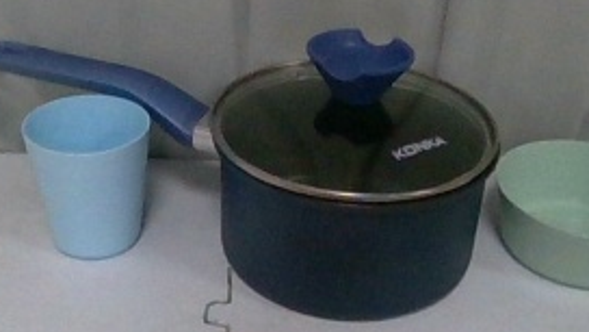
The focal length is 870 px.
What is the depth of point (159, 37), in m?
0.579
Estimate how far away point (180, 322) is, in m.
0.504
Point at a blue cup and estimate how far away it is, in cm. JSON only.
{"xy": [68, 168], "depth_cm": 50.2}
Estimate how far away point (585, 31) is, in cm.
56.4
